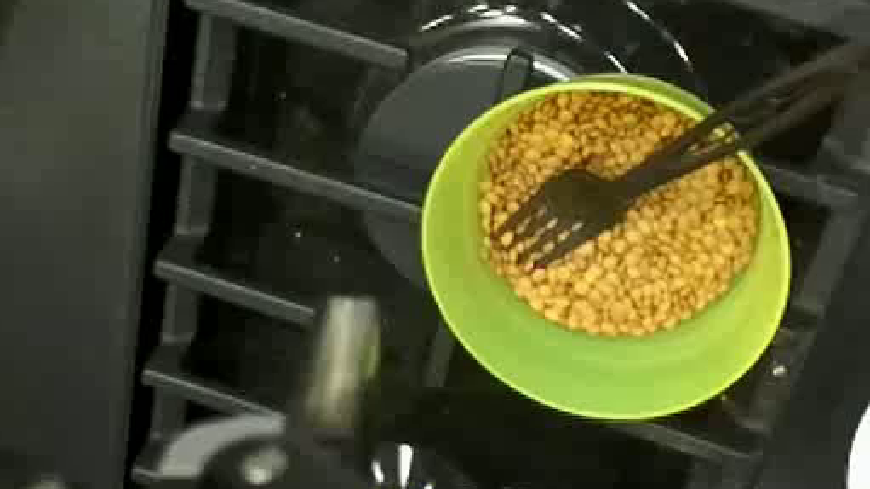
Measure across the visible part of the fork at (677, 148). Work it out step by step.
Actual span ≈ 13.9 cm
Edges: (506, 246), (863, 44)
Span in pixels = sqrt((863 - 506)^2 + (246 - 44)^2) = 410 px
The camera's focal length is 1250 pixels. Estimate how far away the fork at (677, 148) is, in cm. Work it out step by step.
Distance from the camera = focal length * actual span / span in pixels = 1250 * 13.9 / 410 = 42.4 cm
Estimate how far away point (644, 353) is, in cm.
44.2
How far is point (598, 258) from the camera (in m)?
0.437
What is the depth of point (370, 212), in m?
0.473
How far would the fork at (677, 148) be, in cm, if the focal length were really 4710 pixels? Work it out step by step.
Distance from the camera = focal length * actual span / span in pixels = 4710 * 13.9 / 410 = 159.7 cm
